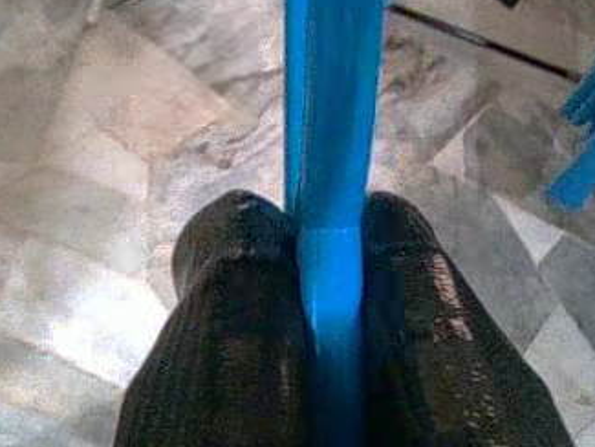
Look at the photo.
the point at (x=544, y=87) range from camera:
1.352m
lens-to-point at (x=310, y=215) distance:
0.072m
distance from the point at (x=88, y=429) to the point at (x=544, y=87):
0.983m
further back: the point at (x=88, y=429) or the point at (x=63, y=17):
The point at (x=63, y=17)
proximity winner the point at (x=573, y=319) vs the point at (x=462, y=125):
The point at (x=573, y=319)
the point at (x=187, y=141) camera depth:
1.091m
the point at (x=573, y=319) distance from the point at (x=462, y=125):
0.366m
